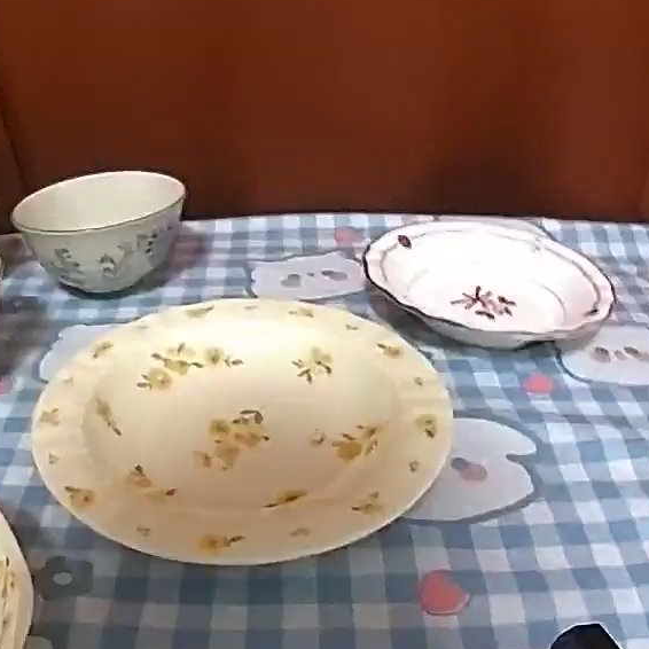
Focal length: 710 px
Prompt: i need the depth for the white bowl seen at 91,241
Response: 43.7 centimeters.

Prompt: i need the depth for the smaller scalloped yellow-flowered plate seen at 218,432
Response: 36.4 centimeters.

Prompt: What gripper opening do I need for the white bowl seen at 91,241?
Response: 10.7 centimeters.

